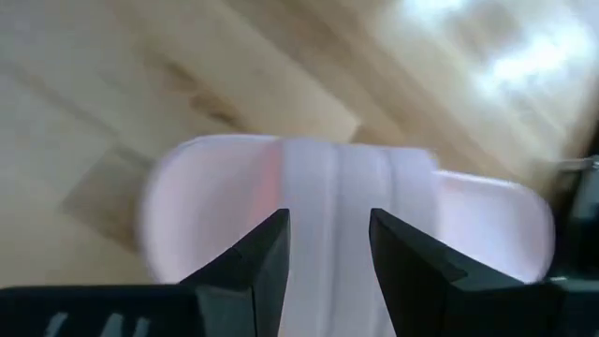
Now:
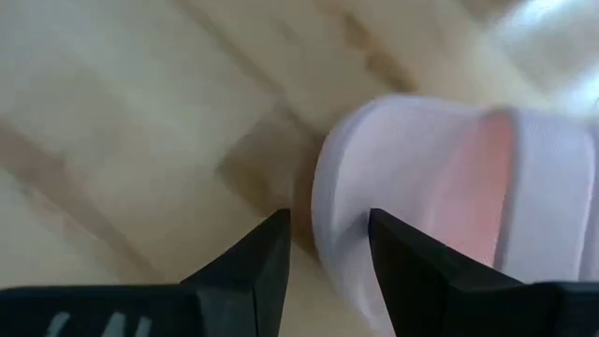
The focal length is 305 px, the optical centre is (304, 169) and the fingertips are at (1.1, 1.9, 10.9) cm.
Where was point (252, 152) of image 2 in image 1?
[96, 189]
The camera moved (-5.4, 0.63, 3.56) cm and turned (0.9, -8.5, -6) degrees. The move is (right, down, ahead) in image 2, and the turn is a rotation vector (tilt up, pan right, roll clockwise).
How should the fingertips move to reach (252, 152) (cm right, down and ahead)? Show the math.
Match in image 1: (96, 189)
Lens distortion: small
Without the rotation = (96, 189) rotated by (-0.9, 8.5, 6) degrees = (155, 174)
Shift in x = 155 - 252 = -97 px
Pixels from centre = 155 - 304 = -149 px
Depth = (focal length * move right - pixels from centre * move ahead) / shift = (305 * (-5.4) - (-149) * 3.56) / (-97) = (-1647 - (-530.44)) / (-97) = -1116.56 / (-97) = 11.5 cm
Right of the camera = (x - centre x) * depth / focal length = (252 - 304) * 11.5 / 305 = -2.0 cm
Down from the camera = (y - centre y) * depth / focal length = (152 - 169) * 11.5 / 305 = -0.6 cm
From the fingertips = (right, down, depth) - fingertips = (-2.0, -0.6, 11.5) - (1.1, 1.9, 10.9) = (-3.1, -2.5, 0.6) cm
Between the fingers? no
